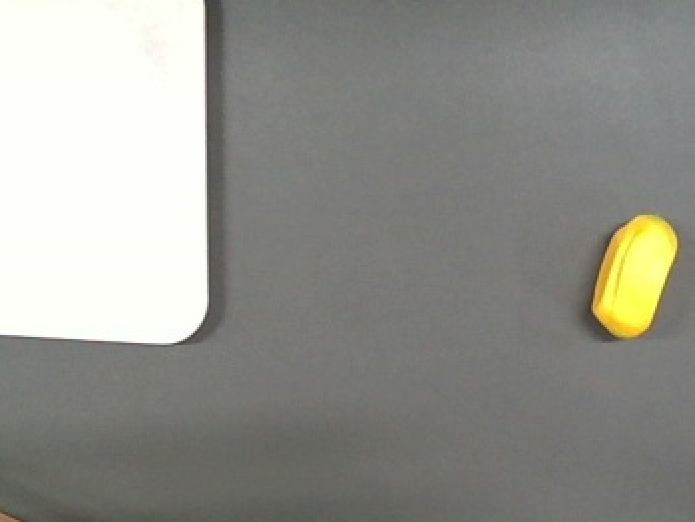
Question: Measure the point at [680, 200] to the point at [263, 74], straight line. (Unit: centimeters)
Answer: ~30.0 centimeters

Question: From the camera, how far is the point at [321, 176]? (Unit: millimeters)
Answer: The depth is 554 millimeters.

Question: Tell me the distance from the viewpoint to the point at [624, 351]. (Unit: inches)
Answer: The point at [624, 351] sits about 20.8 inches away.

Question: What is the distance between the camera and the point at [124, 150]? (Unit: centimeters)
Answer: Approximately 57.3 centimeters.

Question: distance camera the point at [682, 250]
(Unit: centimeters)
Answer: Approximately 51.7 centimeters.

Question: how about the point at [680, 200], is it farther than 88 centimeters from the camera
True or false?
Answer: false

